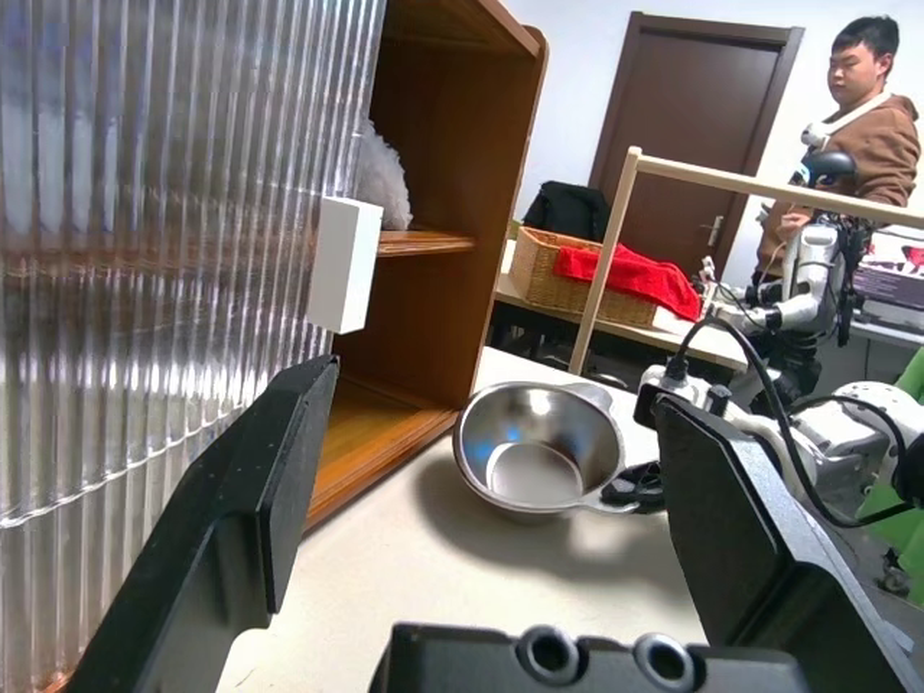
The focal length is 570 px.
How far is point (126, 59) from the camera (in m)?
0.162
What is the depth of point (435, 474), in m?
0.447
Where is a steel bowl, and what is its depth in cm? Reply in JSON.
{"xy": [537, 448], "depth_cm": 47.4}
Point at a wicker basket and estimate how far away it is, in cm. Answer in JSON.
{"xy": [540, 288], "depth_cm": 115.8}
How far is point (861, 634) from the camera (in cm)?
6.4
